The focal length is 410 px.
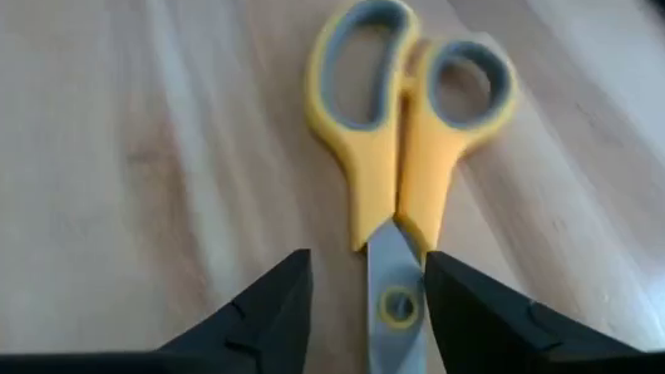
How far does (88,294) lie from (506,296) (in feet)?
0.312

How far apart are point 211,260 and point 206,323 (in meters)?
0.043

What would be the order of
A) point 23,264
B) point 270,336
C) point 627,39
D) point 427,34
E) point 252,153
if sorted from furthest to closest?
point 627,39 → point 427,34 → point 252,153 → point 23,264 → point 270,336

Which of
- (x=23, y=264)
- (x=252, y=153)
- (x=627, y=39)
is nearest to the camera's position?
(x=23, y=264)

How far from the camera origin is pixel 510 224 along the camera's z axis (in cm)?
13.0

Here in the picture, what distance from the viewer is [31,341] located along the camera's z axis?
0.091m

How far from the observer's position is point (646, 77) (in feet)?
0.585

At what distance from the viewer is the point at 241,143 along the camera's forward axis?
125 mm

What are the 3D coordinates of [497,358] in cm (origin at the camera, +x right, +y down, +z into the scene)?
(2.8, 2.9, 6.7)

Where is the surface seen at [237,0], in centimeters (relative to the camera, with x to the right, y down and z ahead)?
(-3.5, -6.9, 15.1)

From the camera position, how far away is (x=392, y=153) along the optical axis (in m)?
0.121

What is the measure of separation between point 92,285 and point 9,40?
0.084m

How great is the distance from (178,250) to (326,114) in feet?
0.192

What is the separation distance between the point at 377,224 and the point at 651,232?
10.2 centimetres

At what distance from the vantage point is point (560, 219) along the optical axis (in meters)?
0.135

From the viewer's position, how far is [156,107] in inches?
4.91

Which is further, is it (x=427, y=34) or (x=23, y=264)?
(x=427, y=34)

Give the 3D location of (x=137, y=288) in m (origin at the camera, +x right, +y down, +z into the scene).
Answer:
(-0.049, 0.025, 0.101)

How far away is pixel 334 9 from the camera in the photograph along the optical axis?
6.25 inches

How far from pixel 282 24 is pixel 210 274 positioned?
3.72 inches

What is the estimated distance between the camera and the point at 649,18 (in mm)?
199

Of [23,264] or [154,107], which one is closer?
[23,264]
